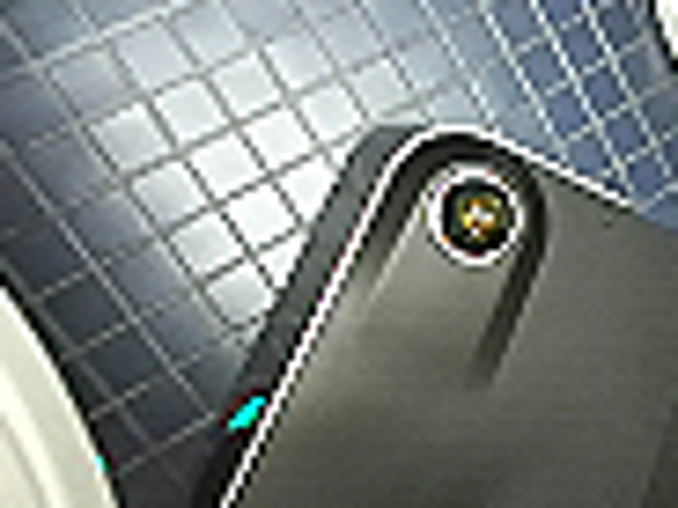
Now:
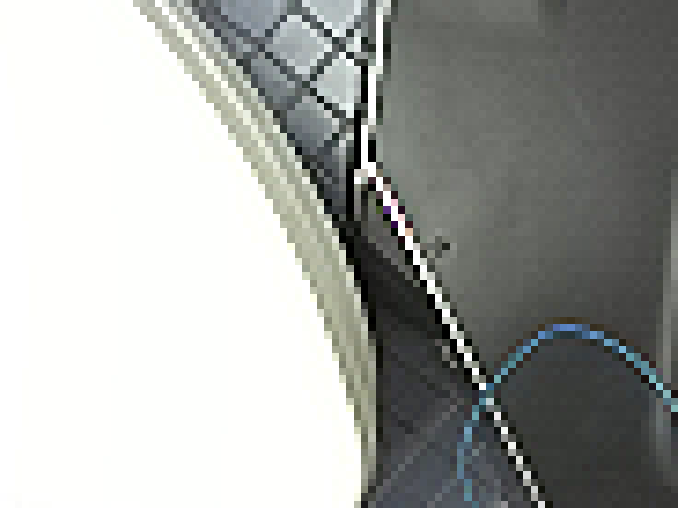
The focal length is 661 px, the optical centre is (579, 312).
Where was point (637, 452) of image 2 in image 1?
out of view
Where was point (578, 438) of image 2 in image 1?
out of view
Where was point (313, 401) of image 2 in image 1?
out of view
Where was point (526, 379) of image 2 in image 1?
out of view
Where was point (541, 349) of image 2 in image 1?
out of view
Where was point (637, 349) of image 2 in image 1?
out of view
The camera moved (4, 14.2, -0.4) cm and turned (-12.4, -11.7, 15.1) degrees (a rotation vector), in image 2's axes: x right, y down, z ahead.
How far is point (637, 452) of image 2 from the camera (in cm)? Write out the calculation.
Match in image 1: out of view, so can't triangulate
Depth by eye ~ 41.4 cm
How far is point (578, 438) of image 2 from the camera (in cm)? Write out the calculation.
Match in image 1: out of view, so can't triangulate
Depth by eye ~ 40.4 cm
